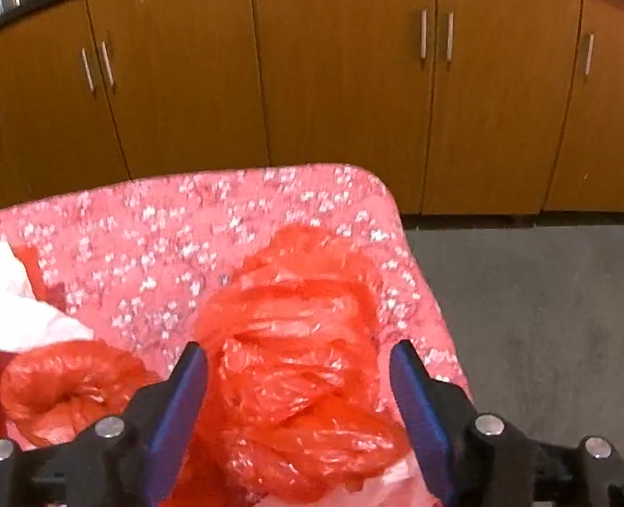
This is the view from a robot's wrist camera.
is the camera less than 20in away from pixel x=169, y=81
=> No
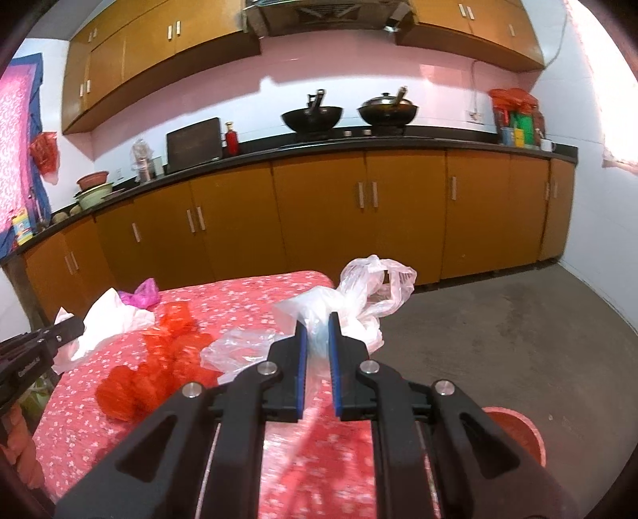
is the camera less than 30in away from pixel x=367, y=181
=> No
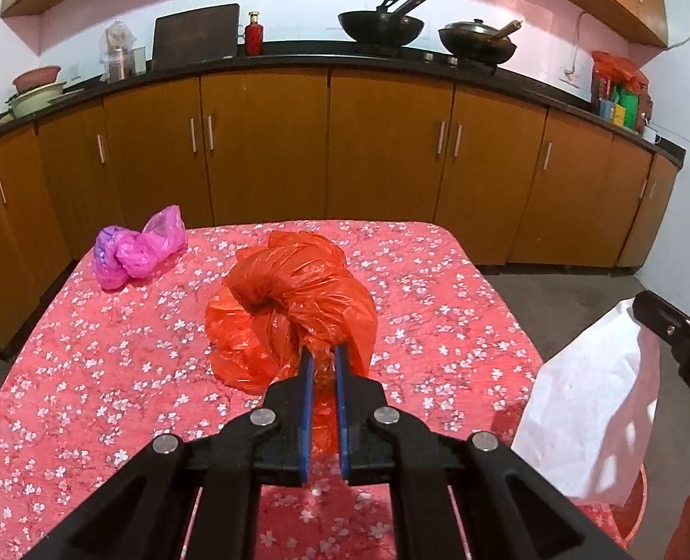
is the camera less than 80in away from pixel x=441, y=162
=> Yes
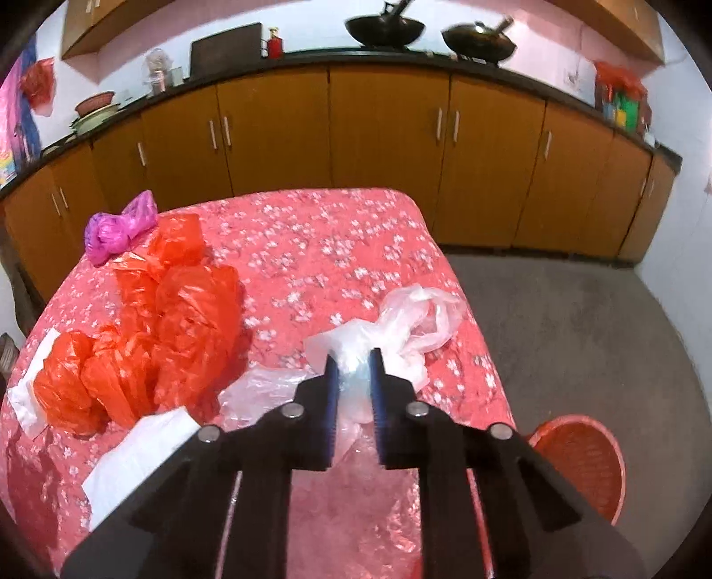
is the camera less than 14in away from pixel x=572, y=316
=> No
